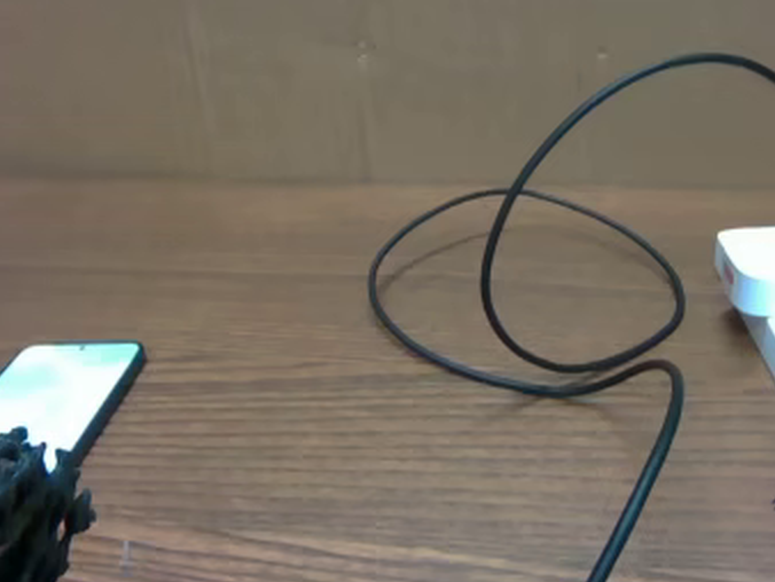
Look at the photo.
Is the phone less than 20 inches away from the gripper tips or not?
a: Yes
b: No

a: Yes

